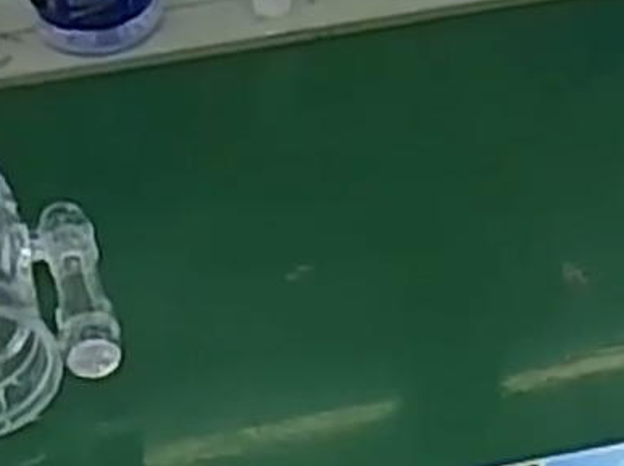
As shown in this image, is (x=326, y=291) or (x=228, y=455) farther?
(x=326, y=291)

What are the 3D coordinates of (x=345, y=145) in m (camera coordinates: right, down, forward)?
(0.019, -0.050, 0.711)

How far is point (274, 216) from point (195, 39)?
0.109 meters

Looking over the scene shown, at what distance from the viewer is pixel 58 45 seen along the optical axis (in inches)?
26.58

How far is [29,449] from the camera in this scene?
1.683ft

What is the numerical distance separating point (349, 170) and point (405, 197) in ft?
0.119

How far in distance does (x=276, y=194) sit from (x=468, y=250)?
0.379ft

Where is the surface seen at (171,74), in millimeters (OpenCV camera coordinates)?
(-76, -85, 673)

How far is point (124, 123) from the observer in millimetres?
670

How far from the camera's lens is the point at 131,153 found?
26.56 inches

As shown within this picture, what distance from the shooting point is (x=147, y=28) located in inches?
26.61

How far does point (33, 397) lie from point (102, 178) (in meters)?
0.215

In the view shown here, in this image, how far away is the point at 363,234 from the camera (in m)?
0.718

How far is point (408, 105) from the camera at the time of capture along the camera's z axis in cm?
71.0

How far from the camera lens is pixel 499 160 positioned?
71.3cm

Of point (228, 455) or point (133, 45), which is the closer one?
point (228, 455)

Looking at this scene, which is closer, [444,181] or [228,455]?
[228,455]

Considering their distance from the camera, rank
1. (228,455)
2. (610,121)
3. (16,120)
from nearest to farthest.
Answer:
(228,455) < (16,120) < (610,121)

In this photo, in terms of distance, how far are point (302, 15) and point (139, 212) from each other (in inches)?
5.54

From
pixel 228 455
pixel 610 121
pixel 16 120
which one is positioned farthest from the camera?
pixel 610 121

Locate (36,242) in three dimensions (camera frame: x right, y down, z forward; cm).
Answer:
(-11.4, 0.4, 51.1)

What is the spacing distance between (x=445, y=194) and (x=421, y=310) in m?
0.069

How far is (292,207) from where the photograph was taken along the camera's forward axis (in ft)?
2.333
